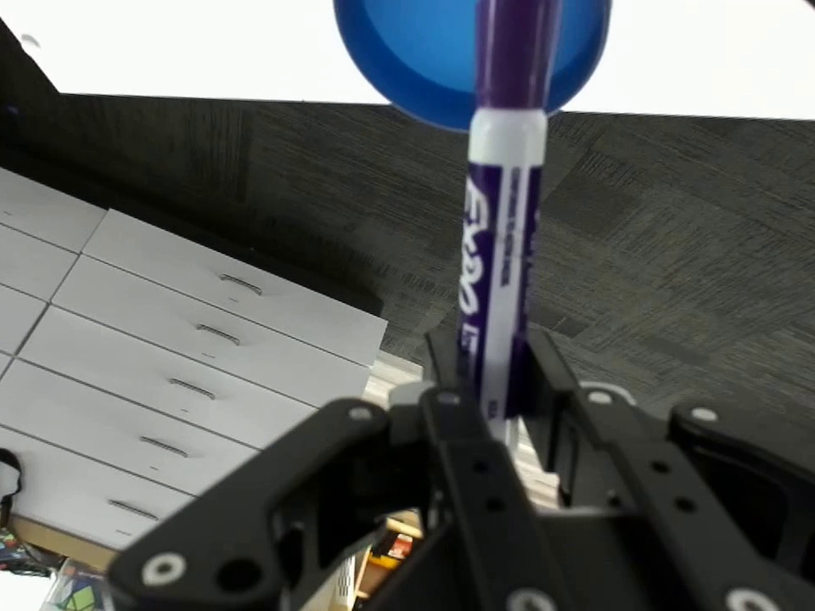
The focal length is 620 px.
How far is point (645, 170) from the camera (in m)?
1.058
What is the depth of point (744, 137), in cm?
95.0
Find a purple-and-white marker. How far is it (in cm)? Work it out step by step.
Position in the image: (503, 312)
Edge pixels: (465, 217), (535, 221)
Size in pixels = √((535 − 465)² + (221 − 217)²) = 70 px
Actual size ≈ 1.6 cm
Distance from the camera = focal length × actual size / size in pixels = 620 × 1.6 / 70 = 14.2 cm
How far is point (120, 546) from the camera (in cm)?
129.4
